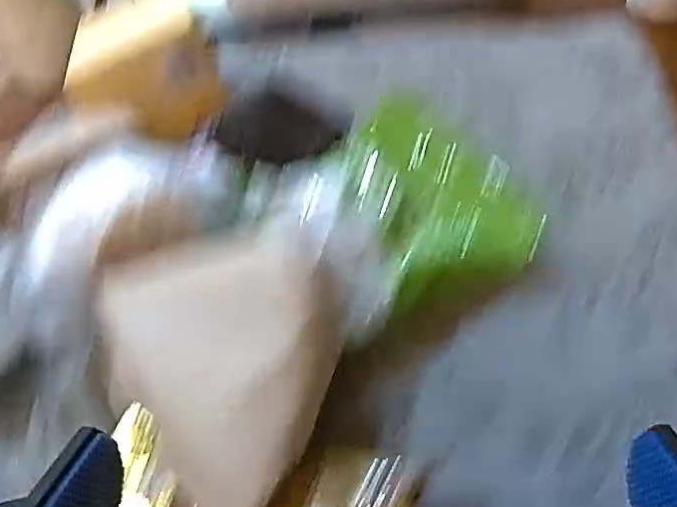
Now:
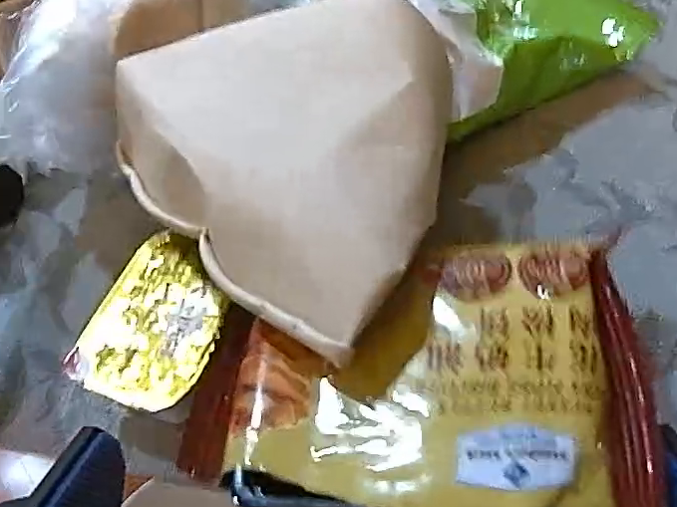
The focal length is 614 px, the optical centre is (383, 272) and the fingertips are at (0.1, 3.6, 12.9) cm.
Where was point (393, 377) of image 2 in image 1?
out of view
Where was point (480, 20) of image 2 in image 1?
[387, 236]
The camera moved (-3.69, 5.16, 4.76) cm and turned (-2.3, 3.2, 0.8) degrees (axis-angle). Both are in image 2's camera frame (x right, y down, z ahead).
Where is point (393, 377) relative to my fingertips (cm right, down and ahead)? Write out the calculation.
Same point in image 1: out of view, so can't triangulate
Depth by eye ≈ 10.4 cm
Right of the camera = (x - centre x) * depth / focal length = (393 - 383) * 10.4 / 614 = 0.2 cm
Down from the camera = (y - centre y) * depth / focal length = (377 - 272) * 10.4 / 614 = 1.8 cm
Offset = (right, down, depth) - fingertips = (0.2, 1.8, 10.4) - (0.1, 3.6, 12.9) = (0.1, -1.8, -2.5) cm
Between the fingers? no
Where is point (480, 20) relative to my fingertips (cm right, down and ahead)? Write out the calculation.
Same point in image 1: (387, 236)
Lens distortion: too large to triangulate
Depth by eye ≈ 16.6 cm
Right of the camera ≈ 2.8 cm
Down from the camera ≈ -7.3 cm
Offset = (right, down, depth) - fingertips = (2.8, -7.3, 16.6) - (0.1, 3.6, 12.9) = (2.7, -10.9, 3.7) cm
Between the fingers? no
